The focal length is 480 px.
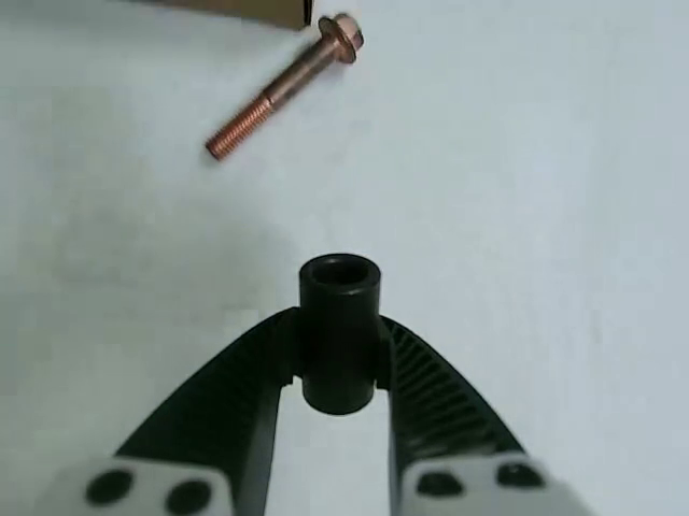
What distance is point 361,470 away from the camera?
17.9cm

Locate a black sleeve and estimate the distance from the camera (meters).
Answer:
(341, 324), 0.116 meters

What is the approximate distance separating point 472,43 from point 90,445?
217 mm

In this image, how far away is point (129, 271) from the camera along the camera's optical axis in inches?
7.19

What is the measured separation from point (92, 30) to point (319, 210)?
0.116m

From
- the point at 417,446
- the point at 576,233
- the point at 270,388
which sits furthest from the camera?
the point at 576,233

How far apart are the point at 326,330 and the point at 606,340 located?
134mm

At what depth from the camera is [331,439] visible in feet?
0.590

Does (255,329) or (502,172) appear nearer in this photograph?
(255,329)

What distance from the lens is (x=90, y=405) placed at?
0.571 ft

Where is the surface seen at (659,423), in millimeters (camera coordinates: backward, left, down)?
(-192, -120, 65)

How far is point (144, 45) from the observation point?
0.196 meters

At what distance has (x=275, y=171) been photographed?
0.635 feet

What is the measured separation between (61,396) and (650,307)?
22.9cm

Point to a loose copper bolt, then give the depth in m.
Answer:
(282, 87), 0.189 m

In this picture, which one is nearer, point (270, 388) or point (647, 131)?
point (270, 388)

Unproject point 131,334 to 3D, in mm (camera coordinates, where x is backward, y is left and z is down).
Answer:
(-179, 82, 28)

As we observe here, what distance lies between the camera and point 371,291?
0.380 ft

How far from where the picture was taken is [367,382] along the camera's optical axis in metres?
0.127
